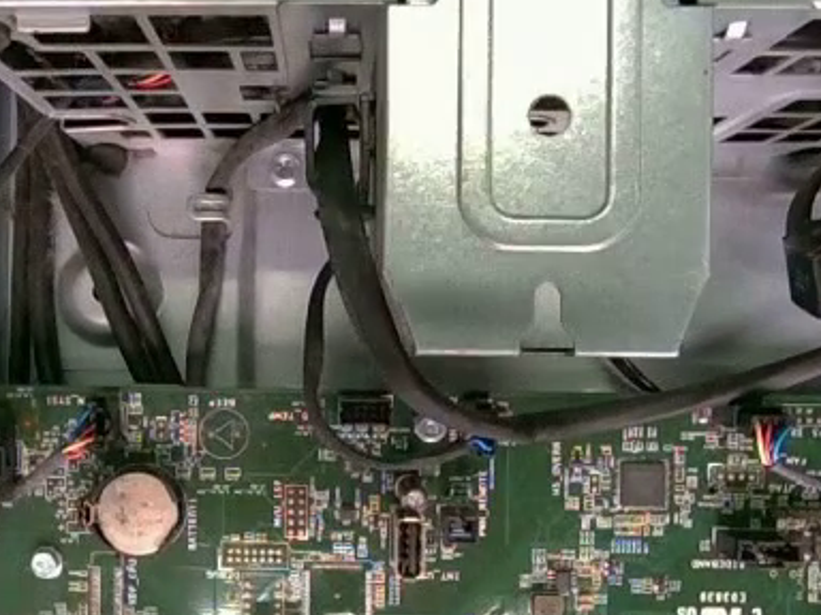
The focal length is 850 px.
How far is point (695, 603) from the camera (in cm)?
20.4
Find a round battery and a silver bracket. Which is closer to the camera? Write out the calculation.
Round battery: at (140, 511), depth ≈ 20.2 cm
Silver bracket: at (544, 107), depth ≈ 12.5 cm
Compare the depths: 12.5 < 20.2
Closer to the camera: silver bracket
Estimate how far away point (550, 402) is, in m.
0.207
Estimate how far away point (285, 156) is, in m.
0.216
